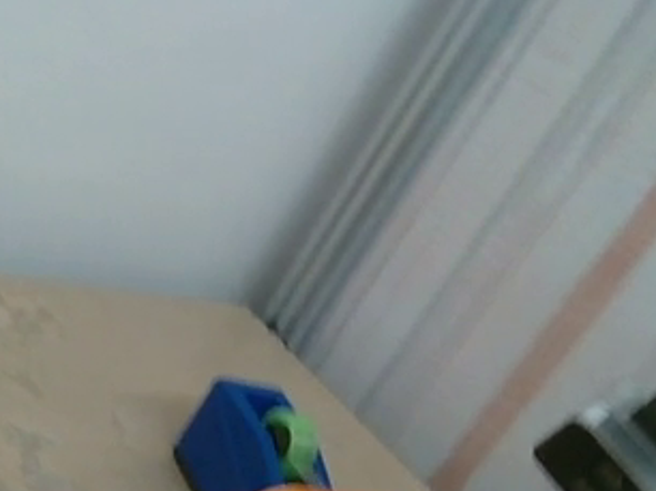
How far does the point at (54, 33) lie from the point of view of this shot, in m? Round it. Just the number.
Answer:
0.63
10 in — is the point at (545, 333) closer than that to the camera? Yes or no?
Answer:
No.
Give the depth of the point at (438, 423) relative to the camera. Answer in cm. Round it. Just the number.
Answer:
84
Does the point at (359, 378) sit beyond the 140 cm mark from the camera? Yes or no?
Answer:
No.
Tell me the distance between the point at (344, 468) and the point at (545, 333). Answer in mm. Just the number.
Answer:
237
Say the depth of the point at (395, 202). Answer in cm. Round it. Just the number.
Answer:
90
